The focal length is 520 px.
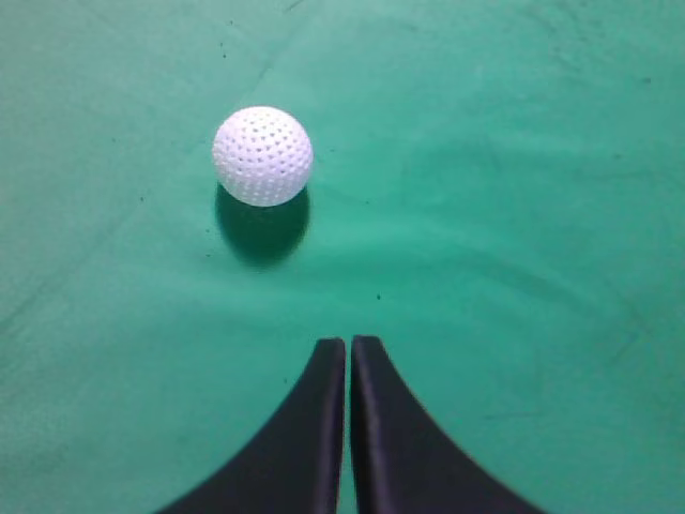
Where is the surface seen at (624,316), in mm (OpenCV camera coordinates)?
(132, 36, 249)

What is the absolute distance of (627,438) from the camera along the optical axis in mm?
241

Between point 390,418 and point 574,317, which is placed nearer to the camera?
point 390,418

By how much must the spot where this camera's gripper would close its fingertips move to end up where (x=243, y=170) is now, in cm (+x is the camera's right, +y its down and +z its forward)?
(-3.9, -5.7, 7.4)

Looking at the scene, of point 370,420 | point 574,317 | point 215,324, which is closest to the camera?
point 370,420

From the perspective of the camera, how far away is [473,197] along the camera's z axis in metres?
0.24

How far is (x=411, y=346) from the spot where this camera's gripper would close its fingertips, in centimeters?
11.4

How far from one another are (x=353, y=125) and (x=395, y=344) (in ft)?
0.33

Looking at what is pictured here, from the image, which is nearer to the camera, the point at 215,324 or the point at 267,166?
the point at 267,166

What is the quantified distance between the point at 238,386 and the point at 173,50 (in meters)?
0.15

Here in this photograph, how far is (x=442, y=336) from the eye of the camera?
9.18 inches

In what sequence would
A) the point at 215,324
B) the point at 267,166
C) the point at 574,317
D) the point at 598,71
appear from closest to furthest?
the point at 267,166, the point at 215,324, the point at 574,317, the point at 598,71

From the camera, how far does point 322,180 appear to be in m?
0.23

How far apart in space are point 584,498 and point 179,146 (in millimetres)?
235

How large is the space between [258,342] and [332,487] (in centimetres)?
15.8

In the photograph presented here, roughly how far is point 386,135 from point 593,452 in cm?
17.0

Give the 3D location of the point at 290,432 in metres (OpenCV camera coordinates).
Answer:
(-0.008, 0.029, 0.079)

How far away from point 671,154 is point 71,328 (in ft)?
0.94

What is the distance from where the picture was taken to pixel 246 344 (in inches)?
8.65

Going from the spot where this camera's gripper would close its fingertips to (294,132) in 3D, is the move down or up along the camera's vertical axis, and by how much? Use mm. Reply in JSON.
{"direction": "up", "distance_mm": 72}

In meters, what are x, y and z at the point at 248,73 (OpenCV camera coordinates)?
(-0.042, -0.075, 0.238)

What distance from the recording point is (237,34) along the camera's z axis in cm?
24.0

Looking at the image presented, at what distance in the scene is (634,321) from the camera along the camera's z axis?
249 mm

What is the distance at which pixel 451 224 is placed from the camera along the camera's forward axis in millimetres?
241

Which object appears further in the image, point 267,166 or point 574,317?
point 574,317

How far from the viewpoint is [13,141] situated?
8.56 inches

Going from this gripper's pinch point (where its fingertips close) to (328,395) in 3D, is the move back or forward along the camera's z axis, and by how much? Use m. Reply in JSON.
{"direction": "back", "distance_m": 0.031}
